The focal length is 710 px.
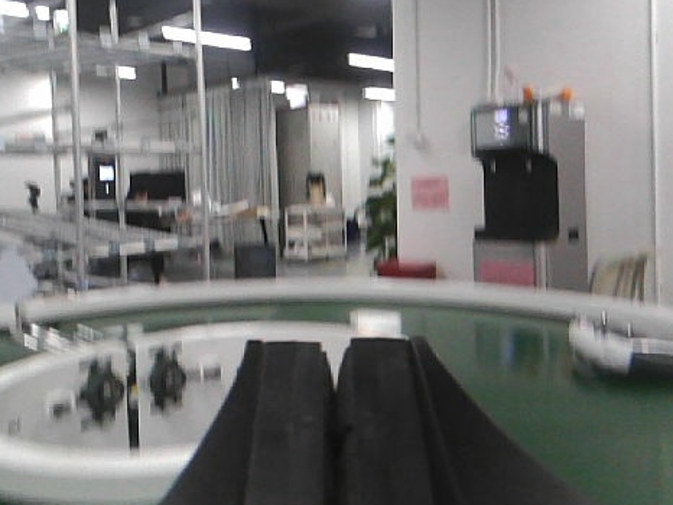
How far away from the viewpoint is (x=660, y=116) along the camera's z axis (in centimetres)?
330.8

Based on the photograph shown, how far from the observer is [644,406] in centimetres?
91.1

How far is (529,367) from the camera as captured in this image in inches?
43.35

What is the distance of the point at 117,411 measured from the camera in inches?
44.61

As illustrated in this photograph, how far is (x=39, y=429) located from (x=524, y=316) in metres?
0.917

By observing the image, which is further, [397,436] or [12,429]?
[12,429]

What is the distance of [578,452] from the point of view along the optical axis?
772mm

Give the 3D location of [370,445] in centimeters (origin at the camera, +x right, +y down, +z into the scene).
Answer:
(0.4, 2.5, 9.4)

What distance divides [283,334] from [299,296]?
18.91 inches

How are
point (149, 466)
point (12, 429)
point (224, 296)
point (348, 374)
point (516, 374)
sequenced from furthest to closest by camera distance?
1. point (224, 296)
2. point (516, 374)
3. point (12, 429)
4. point (149, 466)
5. point (348, 374)

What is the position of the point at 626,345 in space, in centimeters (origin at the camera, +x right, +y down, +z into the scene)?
(40.5, 12.9, 102.4)

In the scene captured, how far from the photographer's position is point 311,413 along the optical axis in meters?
0.099

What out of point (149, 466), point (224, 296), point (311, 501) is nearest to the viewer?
point (311, 501)

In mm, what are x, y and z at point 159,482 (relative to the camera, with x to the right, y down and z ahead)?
(-163, 212, 681)

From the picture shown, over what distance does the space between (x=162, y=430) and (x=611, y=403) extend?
690 mm

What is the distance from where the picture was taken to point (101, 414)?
111.5 centimetres

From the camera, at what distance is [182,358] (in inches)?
47.64

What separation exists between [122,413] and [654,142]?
2.953 meters

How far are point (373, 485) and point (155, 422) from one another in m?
1.165

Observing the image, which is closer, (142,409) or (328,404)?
(328,404)

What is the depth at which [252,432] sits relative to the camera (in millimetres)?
96

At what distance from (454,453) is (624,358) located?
101.1 cm
